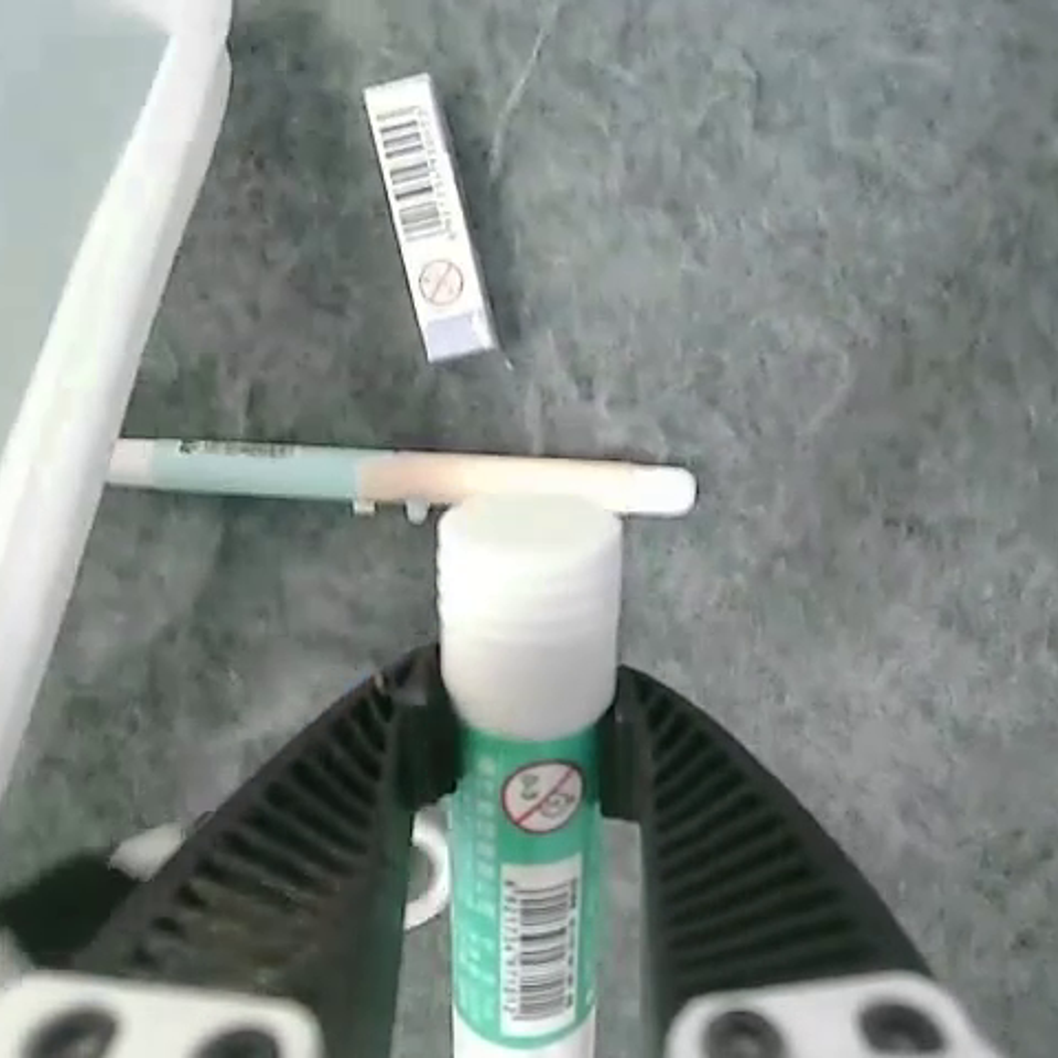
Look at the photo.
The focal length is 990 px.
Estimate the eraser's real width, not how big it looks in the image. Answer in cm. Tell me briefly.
Roughly 1.7cm.
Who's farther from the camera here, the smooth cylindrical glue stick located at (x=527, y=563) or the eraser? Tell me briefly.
The eraser is farther.
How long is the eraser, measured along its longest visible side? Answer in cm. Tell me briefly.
I'd guess 6.6cm.
